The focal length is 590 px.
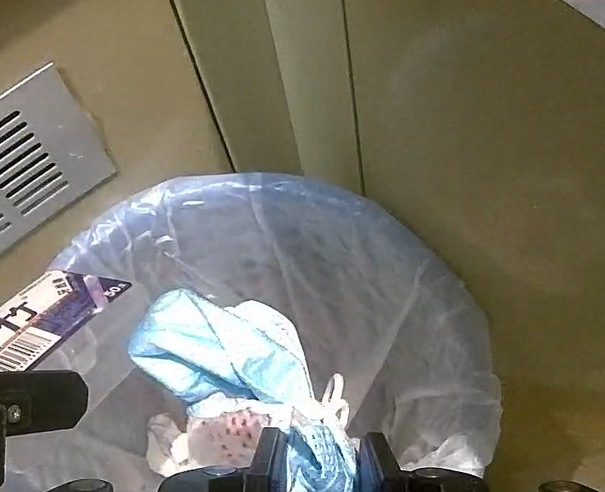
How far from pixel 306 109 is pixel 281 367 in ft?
0.676

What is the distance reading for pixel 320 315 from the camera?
36.2 cm

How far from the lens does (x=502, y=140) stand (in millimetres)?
177

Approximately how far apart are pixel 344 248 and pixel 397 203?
0.140 ft

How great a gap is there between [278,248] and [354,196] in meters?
0.060

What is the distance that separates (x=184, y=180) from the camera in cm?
32.0

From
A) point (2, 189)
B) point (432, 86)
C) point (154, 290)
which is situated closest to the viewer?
point (432, 86)

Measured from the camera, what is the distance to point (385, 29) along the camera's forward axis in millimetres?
201

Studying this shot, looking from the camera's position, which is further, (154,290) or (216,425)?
(154,290)

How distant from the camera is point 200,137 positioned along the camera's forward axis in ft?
1.064

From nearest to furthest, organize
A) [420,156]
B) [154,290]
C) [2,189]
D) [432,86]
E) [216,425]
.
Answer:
[216,425], [432,86], [420,156], [2,189], [154,290]

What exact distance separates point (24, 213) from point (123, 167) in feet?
0.188

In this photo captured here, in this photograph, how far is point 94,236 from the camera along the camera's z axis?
31.2cm

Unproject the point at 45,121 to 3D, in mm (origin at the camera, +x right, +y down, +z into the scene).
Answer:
(-118, -59, 256)

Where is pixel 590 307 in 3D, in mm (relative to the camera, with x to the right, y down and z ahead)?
(92, 18, 176)

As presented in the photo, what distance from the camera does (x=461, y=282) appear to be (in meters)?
0.265

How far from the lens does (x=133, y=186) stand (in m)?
0.318

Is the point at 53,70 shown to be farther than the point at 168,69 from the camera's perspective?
No

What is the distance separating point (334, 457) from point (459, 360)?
0.142 metres

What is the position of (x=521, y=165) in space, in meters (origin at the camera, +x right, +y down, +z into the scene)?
(0.067, -0.025, 0.175)

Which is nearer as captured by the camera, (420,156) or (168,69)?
(420,156)

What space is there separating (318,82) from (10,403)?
0.208 metres

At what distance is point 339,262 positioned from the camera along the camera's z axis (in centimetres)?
32.3
